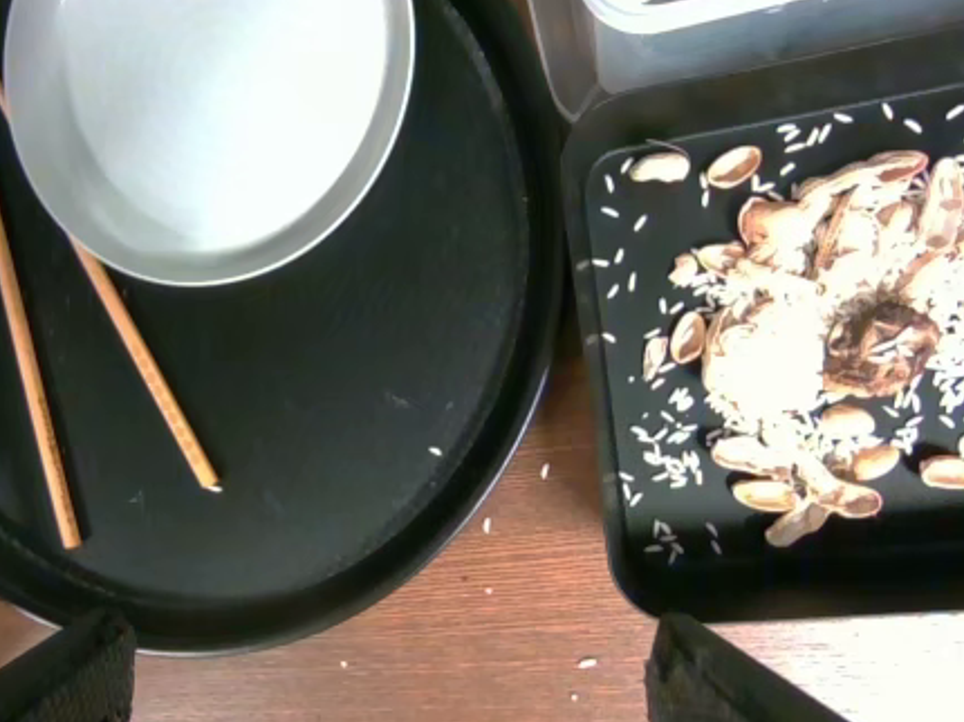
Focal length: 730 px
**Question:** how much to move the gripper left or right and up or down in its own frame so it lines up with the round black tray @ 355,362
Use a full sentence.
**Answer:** The in-plane displacement from the gripper axis to the round black tray @ 355,362 amounts to 15 mm to the left and 52 mm down.

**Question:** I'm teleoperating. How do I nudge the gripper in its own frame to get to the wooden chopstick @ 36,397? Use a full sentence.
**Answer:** In the end effector's frame, the offset from the fingertips to the wooden chopstick @ 36,397 is 170 mm to the left, 81 mm down and 242 mm forward.

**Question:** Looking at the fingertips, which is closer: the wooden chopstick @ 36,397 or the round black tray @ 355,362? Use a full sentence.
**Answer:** Relative to the fingertips, the closer of the wooden chopstick @ 36,397 and the round black tray @ 355,362 is the round black tray.

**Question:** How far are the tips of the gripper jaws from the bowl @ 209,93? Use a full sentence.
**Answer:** The separation between the fingertips and the bowl measures 292 mm.

